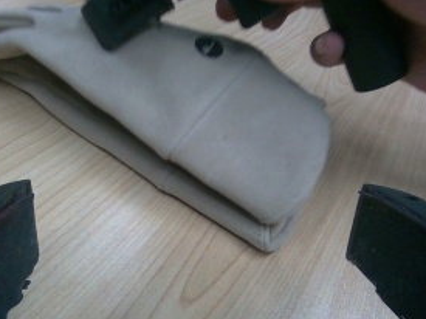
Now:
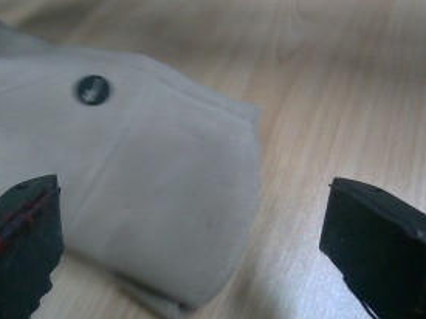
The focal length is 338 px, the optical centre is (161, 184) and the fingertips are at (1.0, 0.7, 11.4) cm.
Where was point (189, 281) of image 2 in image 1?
[269, 200]
